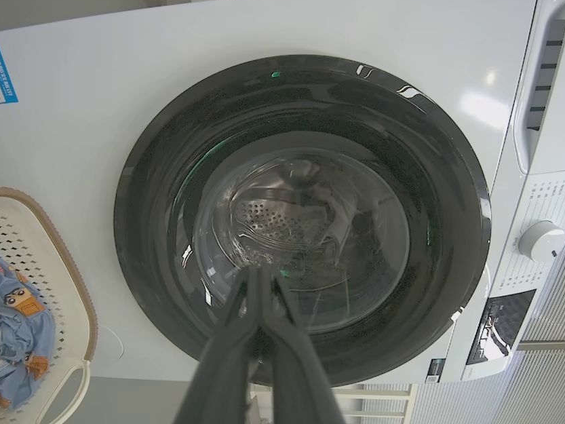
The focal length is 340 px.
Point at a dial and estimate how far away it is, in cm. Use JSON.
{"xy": [541, 240], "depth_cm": 41.0}
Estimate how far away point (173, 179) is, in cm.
38.5
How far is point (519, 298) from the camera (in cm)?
48.2
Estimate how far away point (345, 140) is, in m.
0.37
